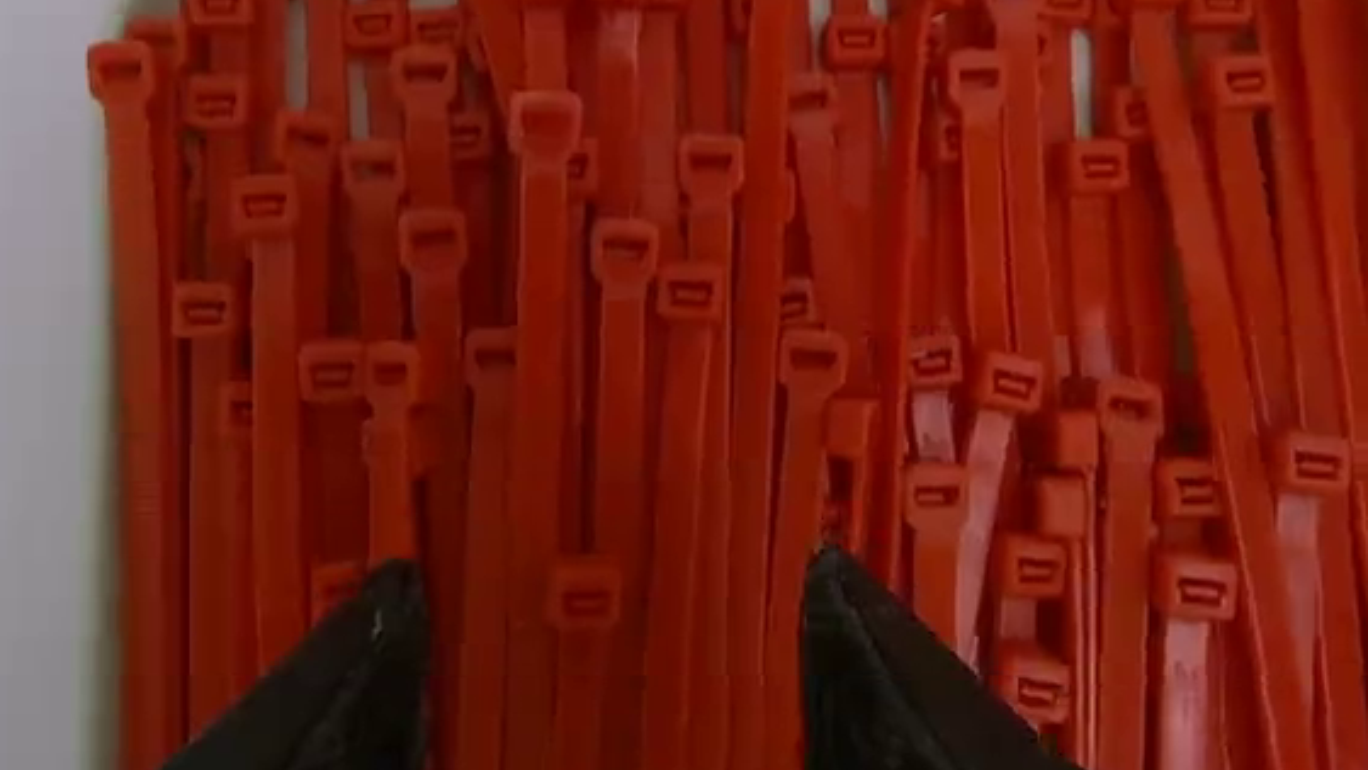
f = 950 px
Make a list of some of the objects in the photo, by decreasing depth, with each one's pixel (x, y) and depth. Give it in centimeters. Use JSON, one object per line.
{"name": "red zip tie", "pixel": [1097, 171], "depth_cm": 14.1}
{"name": "red zip tie", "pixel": [424, 78], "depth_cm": 14.1}
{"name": "red zip tie", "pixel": [372, 173], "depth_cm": 13.7}
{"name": "red zip tie", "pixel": [263, 207], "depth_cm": 12.8}
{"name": "red zip tie", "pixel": [392, 372], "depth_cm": 12.7}

